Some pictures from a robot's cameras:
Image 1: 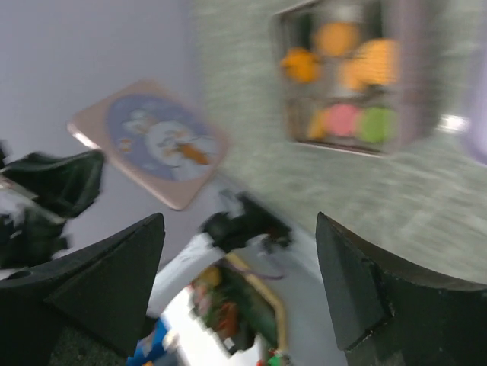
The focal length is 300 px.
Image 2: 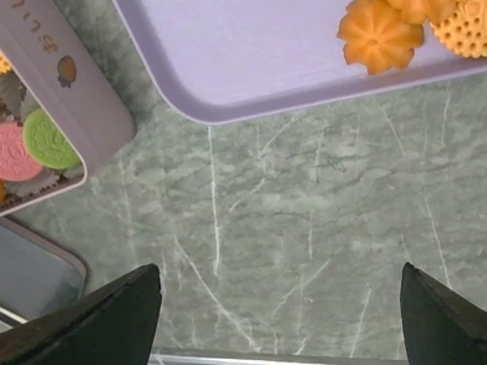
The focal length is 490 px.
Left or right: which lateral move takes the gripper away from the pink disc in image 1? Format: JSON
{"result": "left"}
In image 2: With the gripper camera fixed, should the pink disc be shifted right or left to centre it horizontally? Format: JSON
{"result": "right"}
